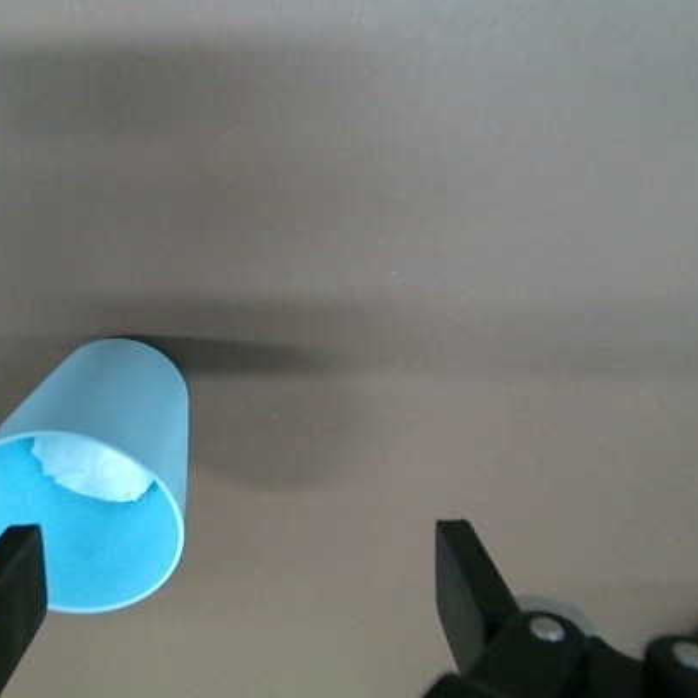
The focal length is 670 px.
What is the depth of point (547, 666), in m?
0.095
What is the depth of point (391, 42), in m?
0.225
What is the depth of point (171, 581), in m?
0.327
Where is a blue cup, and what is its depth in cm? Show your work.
Position in the image: (116, 396)
Edges: (16, 411), (176, 564)
Size in pixels = sqrt((176 - 16)**2 + (564 - 411)**2) = 221 px
Real size ~ 7.2 cm
Distance = focal length * real size / size in pixels = 670 * 7.2 / 221 = 21.8 cm
